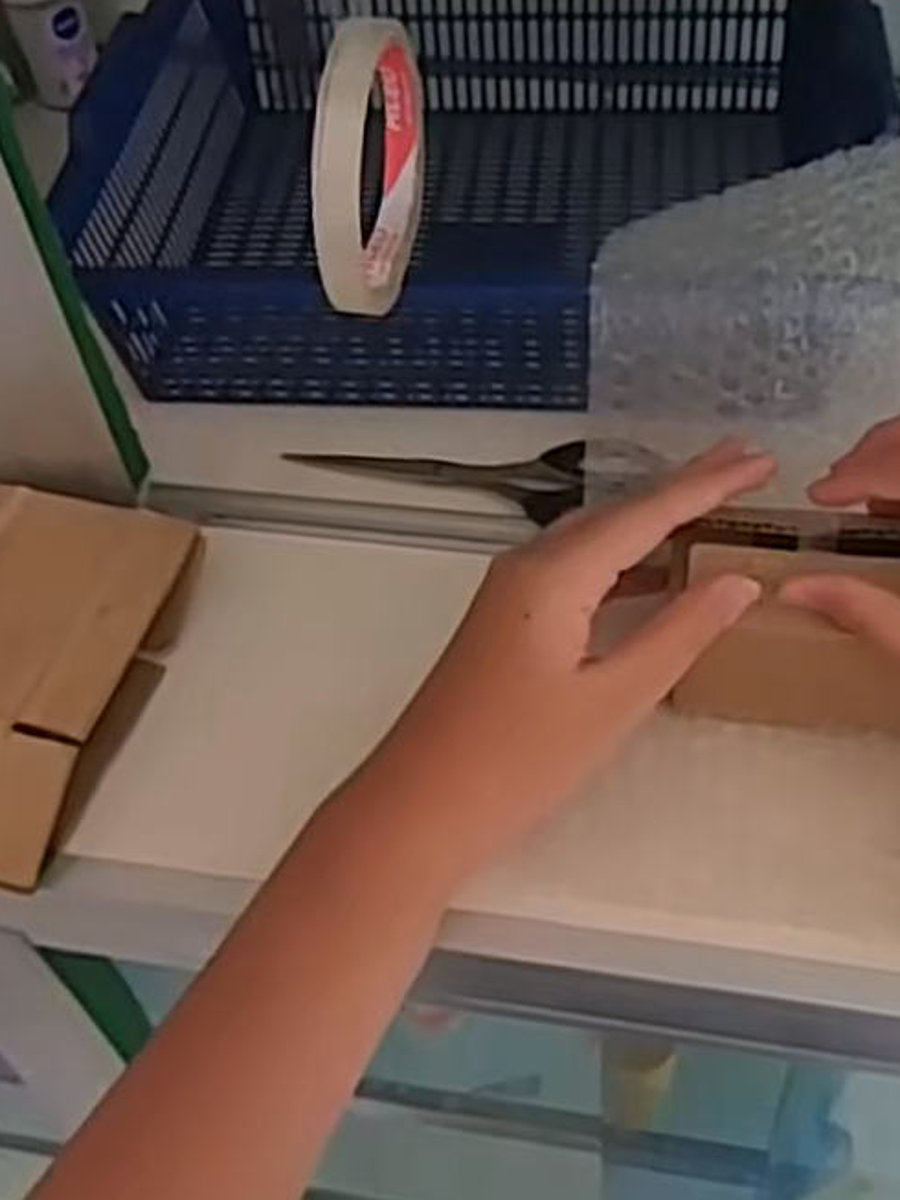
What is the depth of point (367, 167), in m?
0.405
